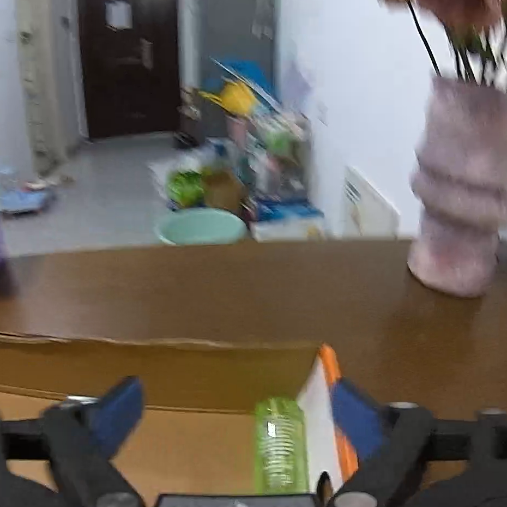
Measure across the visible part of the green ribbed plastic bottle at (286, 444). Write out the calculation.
Physical size ~ 3.3 cm
Opposite edges: (254, 446), (306, 444)
Size in pixels = sqrt((306 - 254)**2 + (446 - 444)**2) = 52 px
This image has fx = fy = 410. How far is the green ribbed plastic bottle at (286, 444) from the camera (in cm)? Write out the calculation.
Distance = focal length * physical size / size in pixels = 410 * 3.3 / 52 = 26.0 cm
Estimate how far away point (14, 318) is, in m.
0.40
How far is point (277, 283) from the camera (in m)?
0.45
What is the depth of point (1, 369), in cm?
29.0
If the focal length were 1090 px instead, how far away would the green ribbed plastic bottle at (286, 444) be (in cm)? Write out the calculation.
Distance = focal length * physical size / size in pixels = 1090 * 3.3 / 52 = 69.2 cm
